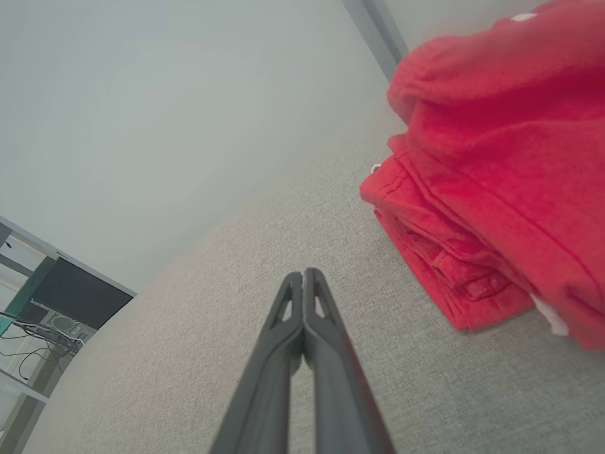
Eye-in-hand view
camera depth of the spot at pixel 157,97	67.3 cm
further back: the spot at pixel 19,78 or the spot at pixel 536,119	The spot at pixel 19,78
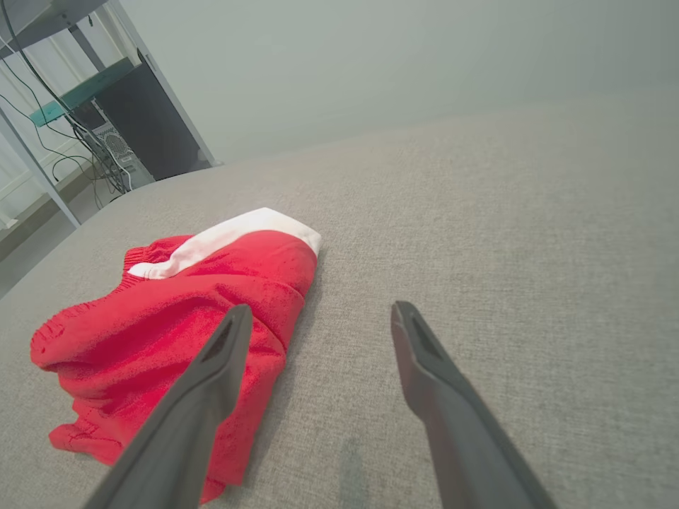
camera depth of the spot at pixel 134,88	135.1 cm
further back: the spot at pixel 176,18 or the spot at pixel 501,322	The spot at pixel 176,18
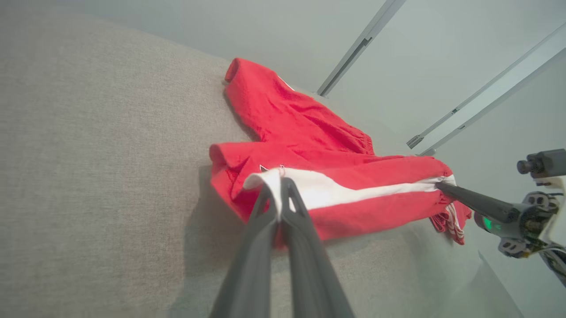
camera depth of the spot at pixel 208,181	20.0 cm
further back: the spot at pixel 128,66 or the spot at pixel 500,166	The spot at pixel 500,166
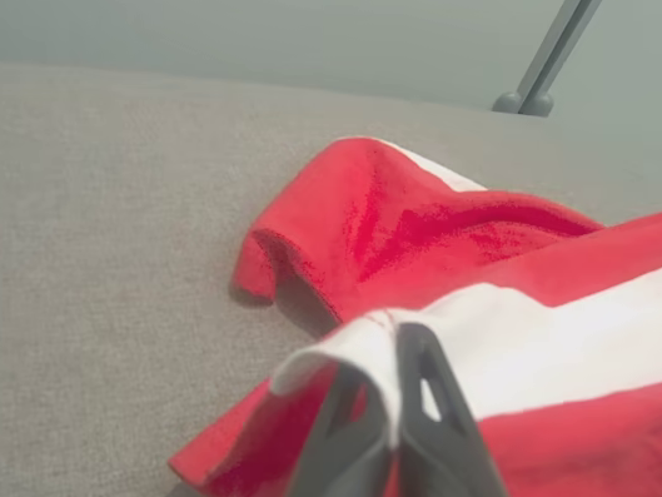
camera depth of the spot at pixel 555,41	85.0 cm
further back: the spot at pixel 348,269 or the spot at pixel 53,341	The spot at pixel 348,269
